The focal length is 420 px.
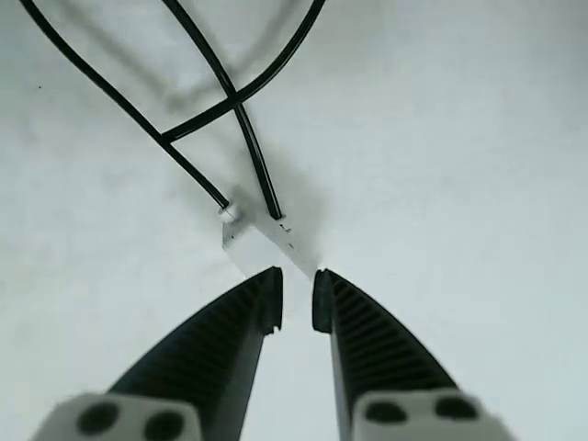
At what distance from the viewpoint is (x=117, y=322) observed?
0.221 meters

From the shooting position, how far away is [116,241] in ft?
0.656

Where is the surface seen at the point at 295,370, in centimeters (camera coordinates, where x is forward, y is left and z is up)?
(26.8, -0.4, -10.0)

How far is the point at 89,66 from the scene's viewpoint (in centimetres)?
15.9

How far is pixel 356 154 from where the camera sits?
0.209 metres

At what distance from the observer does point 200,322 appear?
10.3 centimetres

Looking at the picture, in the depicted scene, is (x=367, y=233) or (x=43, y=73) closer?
(x=43, y=73)

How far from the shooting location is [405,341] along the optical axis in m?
0.096

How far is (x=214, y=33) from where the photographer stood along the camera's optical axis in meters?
0.169

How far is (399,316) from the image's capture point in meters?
0.268

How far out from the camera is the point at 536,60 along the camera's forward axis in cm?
20.8

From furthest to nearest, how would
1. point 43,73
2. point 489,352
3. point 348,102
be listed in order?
point 489,352 → point 348,102 → point 43,73

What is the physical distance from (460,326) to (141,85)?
24.7cm

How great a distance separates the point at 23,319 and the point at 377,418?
0.199 m

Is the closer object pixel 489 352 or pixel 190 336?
pixel 190 336

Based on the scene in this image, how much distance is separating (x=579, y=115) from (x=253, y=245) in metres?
0.191

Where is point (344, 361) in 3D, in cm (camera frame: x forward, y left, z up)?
(9.2, -1.2, -3.2)

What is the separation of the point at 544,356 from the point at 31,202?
1.177 feet

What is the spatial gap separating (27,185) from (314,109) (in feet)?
0.426

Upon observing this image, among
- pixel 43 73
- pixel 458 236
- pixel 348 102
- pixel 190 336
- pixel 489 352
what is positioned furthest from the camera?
pixel 489 352

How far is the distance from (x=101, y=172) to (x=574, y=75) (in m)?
0.239

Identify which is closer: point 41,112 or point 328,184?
point 41,112

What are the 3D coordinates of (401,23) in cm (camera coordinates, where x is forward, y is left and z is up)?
(18.5, -5.0, 8.4)
